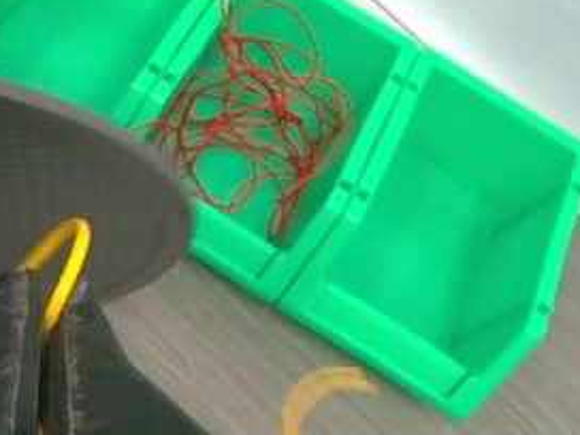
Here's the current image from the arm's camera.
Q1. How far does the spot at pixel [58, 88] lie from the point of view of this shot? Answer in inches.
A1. Approximately 22.2 in

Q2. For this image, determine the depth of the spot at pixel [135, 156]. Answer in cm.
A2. Approximately 19.0 cm

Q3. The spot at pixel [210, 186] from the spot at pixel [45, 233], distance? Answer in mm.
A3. Approximately 364 mm

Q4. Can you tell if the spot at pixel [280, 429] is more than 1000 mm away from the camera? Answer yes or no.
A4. No

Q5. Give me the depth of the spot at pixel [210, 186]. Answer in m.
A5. Approximately 0.576 m

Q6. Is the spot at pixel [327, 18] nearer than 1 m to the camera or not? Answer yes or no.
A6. Yes

